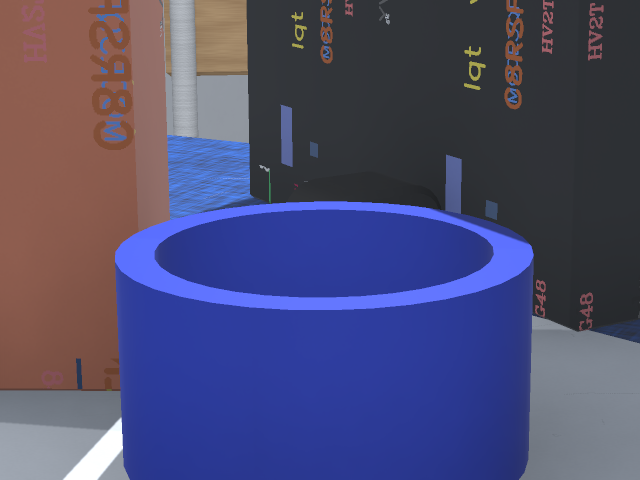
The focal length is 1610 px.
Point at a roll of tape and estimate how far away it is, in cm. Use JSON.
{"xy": [322, 355], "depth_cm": 31.9}
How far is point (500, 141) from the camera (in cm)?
47.6
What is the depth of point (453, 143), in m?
0.50
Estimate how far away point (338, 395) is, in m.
0.32
